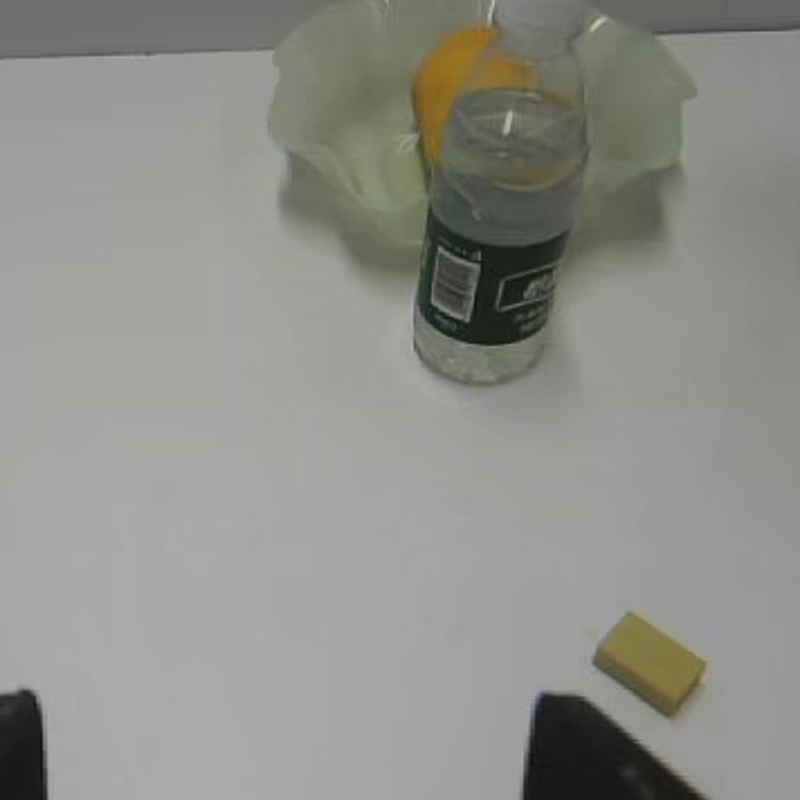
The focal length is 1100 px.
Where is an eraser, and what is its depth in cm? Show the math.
Position in the image: (639, 652)
Endpoints: (631, 688), (668, 636)
Size in the image = √((668 − 631)² + (688 − 636)²) = 64 px
Physical size ≈ 2.2 cm
Distance from the camera = focal length × physical size / size in the image = 1100 × 2.2 / 64 = 37.8 cm
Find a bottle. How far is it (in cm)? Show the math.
Position in the image: (508, 174)
Endpoints: (439, 162), (578, 190)
Size in the image = √((578 − 439)² + (190 − 162)²) = 142 px
Physical size ≈ 5.4 cm
Distance from the camera = focal length × physical size / size in the image = 1100 × 5.4 / 142 = 41.8 cm
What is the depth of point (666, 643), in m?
0.383
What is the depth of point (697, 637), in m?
0.398
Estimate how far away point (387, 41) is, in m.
0.610
